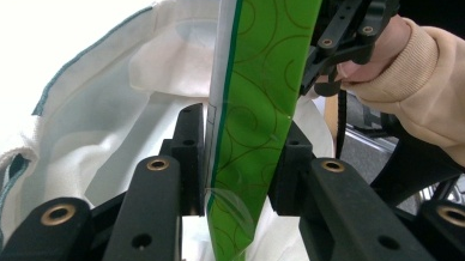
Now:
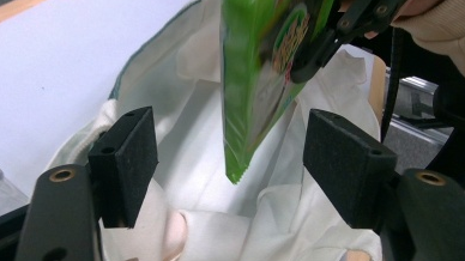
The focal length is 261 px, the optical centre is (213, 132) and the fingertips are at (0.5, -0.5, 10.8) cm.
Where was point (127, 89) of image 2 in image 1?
[61, 102]
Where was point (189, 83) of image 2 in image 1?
[143, 95]
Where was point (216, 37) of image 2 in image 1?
[172, 48]
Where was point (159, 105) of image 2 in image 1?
[106, 120]
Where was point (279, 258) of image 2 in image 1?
out of view
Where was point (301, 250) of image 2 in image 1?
out of view
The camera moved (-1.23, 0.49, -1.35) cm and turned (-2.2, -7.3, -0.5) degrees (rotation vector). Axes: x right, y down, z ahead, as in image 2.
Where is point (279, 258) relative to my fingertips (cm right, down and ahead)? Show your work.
Same point in image 1: out of view, so can't triangulate
Depth ~ 18.2 cm
Right of the camera = (x - centre x) * depth / focal length = (279 - 213) * 18.2 / 261 = 4.6 cm
Down from the camera = (y - centre y) * depth / focal length = (258 - 132) * 18.2 / 261 = 8.8 cm
From the fingertips = (right, down, depth) - fingertips = (4.6, 8.8, 18.2) - (0.5, -0.5, 10.8) = (4.1, 9.3, 7.4) cm
Is that point where the fingertips would close? no
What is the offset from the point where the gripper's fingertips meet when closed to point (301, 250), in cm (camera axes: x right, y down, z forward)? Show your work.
Same point in image 1: out of view, so can't triangulate
Depth ~ 18.8 cm
Right of the camera = (x - centre x) * depth / focal length = (301 - 213) * 18.8 / 261 = 6.3 cm
Down from the camera = (y - centre y) * depth / focal length = (250 - 132) * 18.8 / 261 = 8.5 cm
From the fingertips = (right, down, depth) - fingertips = (6.3, 8.5, 18.8) - (0.5, -0.5, 10.8) = (5.8, 9.0, 8.0) cm
Is that point where the fingertips would close? no
